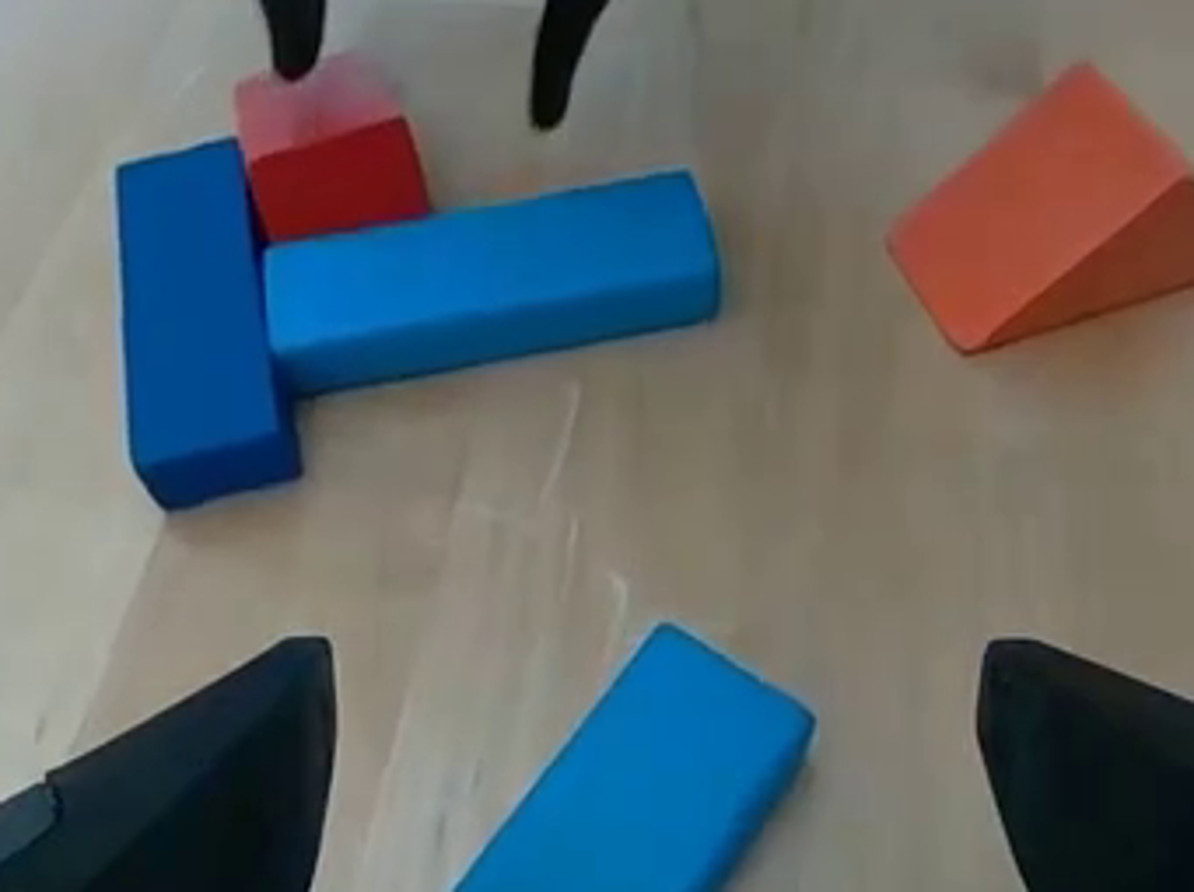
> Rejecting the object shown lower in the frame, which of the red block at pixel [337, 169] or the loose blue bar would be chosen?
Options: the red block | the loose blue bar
the red block
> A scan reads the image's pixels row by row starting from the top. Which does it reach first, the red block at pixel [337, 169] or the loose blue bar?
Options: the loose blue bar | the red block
the red block
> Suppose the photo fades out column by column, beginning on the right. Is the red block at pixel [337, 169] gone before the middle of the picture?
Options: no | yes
no
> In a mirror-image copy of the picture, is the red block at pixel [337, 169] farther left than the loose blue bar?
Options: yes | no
no
